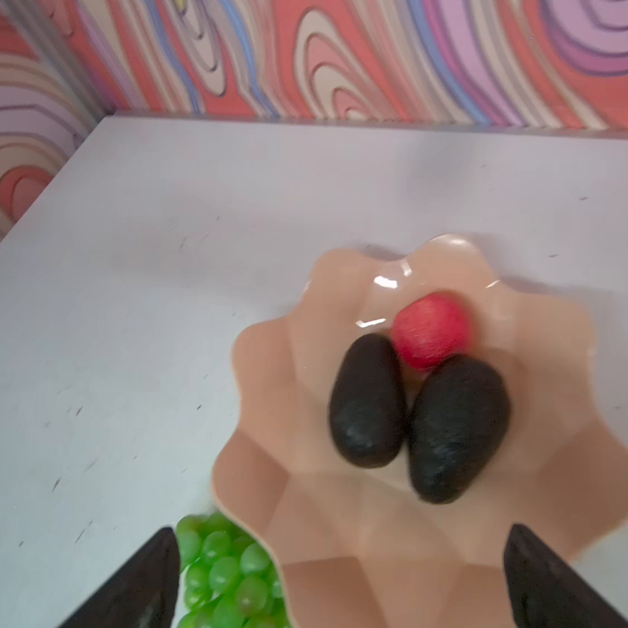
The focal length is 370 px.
### Which way, left or right, is the correct direction to pan the camera to centre the red fruit at x=433, y=328?
right

### Suppose the red fruit at x=433, y=328 and a cup placed at the exact middle of the image trade positions. Which way does the cup travel, left or right?
right

